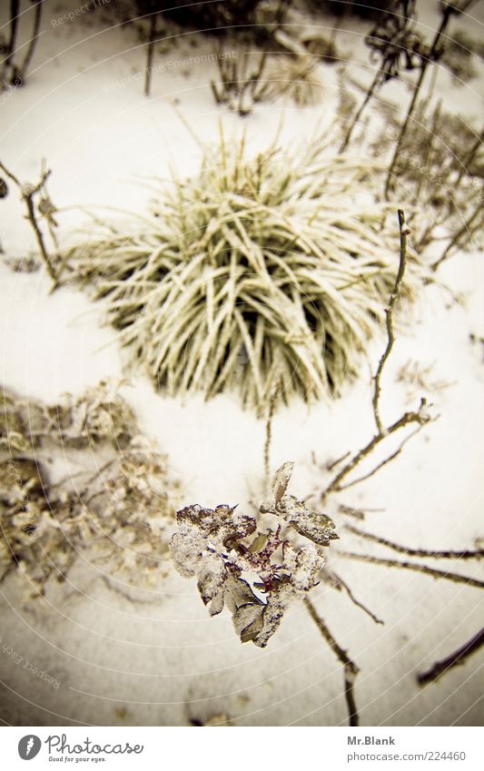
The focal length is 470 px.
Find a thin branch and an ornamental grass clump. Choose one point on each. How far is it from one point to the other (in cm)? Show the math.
Thin branch: at (390, 316), depth ≈ 42.3 cm
Ornamental grass clump: at (251, 274), depth ≈ 62.1 cm
Offset in the image plane ≈ 14.7 cm
Depth offset = 62.1 - 42.3 = 19.8 cm
Total distance = √(offset in the image plane² + depth offset²) = √(14.7² + 19.8²) = 24.7 cm
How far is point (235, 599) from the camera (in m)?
0.379
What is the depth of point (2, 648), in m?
0.490
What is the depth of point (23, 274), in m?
0.649
